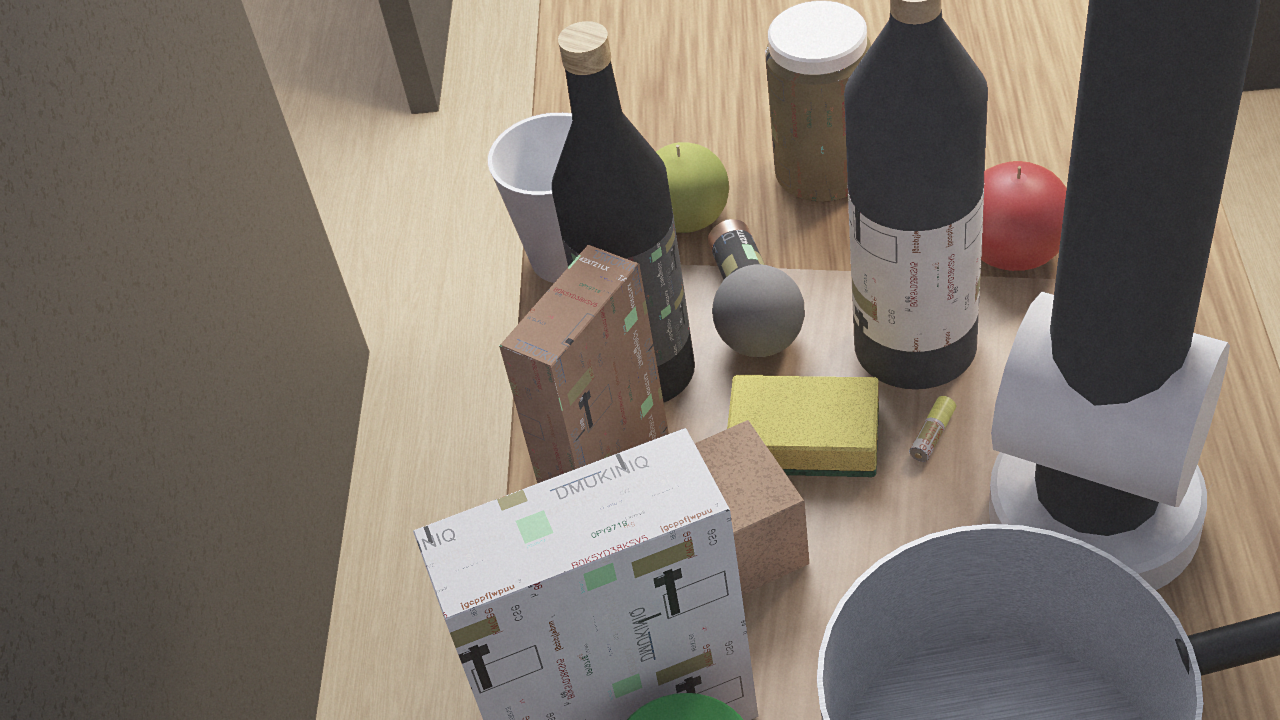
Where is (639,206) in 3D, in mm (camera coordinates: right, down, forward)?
(0, -98, 1048)

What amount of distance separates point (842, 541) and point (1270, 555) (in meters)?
0.268

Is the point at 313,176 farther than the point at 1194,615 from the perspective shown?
Yes

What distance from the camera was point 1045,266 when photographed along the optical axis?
4.029ft

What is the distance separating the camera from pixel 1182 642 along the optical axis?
0.879 meters

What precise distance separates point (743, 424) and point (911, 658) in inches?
7.19

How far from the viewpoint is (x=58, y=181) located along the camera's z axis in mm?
1244

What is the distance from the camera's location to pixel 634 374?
3.520 feet

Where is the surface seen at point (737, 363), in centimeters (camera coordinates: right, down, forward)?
(7.1, 0.3, 120.1)

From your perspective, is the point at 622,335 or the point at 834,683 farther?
the point at 622,335

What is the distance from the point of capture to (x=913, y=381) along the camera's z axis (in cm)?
115.8

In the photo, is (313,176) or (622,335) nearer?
(622,335)

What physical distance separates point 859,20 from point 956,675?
0.494 m

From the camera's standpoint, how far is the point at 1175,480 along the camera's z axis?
93.2 centimetres

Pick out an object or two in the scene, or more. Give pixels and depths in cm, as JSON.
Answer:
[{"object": "ball", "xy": [758, 310], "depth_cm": 115.4}, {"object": "box", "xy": [586, 367], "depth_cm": 101.4}]

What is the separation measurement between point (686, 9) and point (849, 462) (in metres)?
0.555

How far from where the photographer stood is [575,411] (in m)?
1.021

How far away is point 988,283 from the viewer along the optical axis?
122.3 cm
